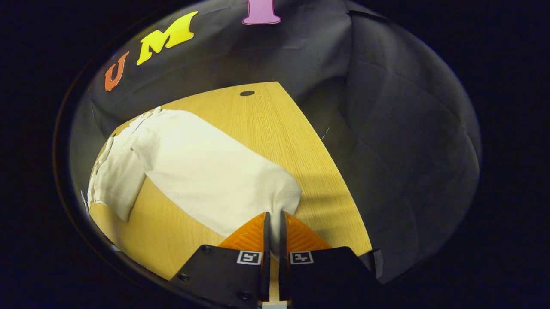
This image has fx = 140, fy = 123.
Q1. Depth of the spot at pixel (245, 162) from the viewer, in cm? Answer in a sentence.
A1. The distance between the lens and the spot at pixel (245, 162) is 21.7 cm.

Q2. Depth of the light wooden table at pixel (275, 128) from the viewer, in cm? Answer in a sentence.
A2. The distance between the lens and the light wooden table at pixel (275, 128) is 29.5 cm.

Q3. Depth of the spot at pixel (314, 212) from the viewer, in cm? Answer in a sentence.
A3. The distance between the lens and the spot at pixel (314, 212) is 17.4 cm.

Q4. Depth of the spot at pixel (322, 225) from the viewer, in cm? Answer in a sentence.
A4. The distance between the lens and the spot at pixel (322, 225) is 16.0 cm.

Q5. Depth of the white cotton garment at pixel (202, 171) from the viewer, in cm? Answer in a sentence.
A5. The distance between the lens and the white cotton garment at pixel (202, 171) is 20.6 cm.

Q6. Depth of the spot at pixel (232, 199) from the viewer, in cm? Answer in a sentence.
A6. The distance between the lens and the spot at pixel (232, 199) is 17.5 cm.

